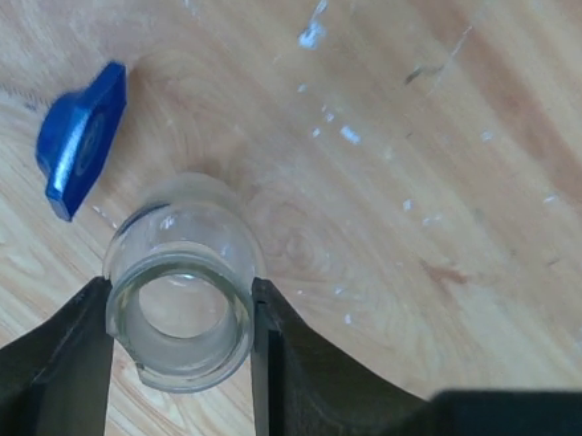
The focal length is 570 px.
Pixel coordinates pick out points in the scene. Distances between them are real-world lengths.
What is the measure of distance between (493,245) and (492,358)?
5.3 cm

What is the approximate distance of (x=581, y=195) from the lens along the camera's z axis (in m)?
0.253

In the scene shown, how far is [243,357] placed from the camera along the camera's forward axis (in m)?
0.133

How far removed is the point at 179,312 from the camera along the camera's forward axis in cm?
13.5

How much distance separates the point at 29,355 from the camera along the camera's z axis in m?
0.086

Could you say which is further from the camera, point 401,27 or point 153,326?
point 401,27

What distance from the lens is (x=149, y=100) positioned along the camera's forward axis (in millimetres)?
212

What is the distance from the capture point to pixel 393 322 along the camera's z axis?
0.256 meters

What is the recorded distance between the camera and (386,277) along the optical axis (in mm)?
249

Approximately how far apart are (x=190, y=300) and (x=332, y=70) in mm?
121

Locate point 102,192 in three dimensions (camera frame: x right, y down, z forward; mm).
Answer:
(-75, -10, 219)

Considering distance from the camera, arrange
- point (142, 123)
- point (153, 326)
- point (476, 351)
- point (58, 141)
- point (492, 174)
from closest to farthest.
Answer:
1. point (153, 326)
2. point (58, 141)
3. point (142, 123)
4. point (492, 174)
5. point (476, 351)

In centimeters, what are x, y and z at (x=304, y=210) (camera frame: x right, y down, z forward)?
(0.4, -0.3, 23.5)

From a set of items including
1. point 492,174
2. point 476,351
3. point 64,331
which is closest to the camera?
point 64,331

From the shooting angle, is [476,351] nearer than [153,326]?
No

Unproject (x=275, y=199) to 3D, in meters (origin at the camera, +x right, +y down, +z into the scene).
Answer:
(-0.007, -0.007, 0.232)

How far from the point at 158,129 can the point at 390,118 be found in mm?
90

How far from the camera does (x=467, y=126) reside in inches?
9.29

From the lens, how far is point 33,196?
21.5cm

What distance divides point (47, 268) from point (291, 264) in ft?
0.332

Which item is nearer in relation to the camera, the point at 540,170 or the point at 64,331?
the point at 64,331

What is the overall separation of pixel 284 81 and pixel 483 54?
7.6cm

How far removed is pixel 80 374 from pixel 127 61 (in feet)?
0.473
